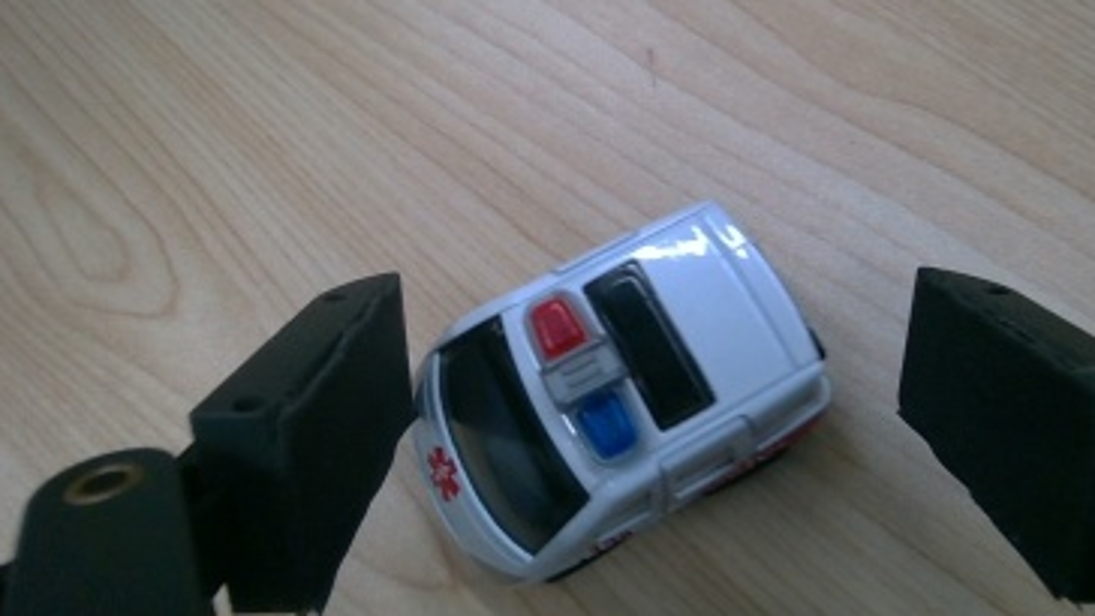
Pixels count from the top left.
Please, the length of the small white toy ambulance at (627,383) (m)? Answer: approximately 0.06 meters
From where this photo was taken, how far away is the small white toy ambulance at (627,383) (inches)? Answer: approximately 4 inches
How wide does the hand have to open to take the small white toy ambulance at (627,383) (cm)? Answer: approximately 4 centimeters
